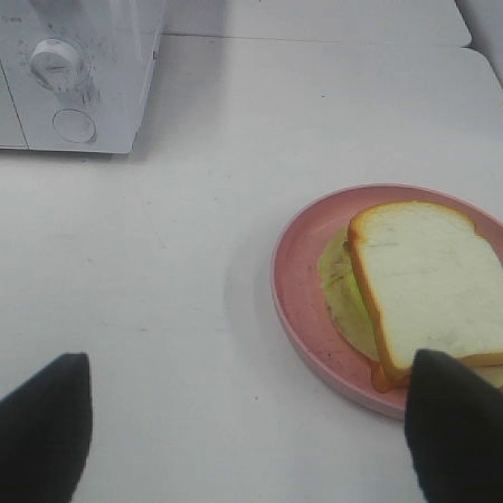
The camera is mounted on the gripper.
> What's the camera depth reading for the pink plate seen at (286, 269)? Answer in cm.
43.5
> What's the camera depth reading for the sandwich? Answer in cm.
38.2
> Would you need to slide right to line up with the pink plate? (yes/no)
Yes.
> Is the sandwich found on the right side of the jaws from the camera's view? (yes/no)
Yes.
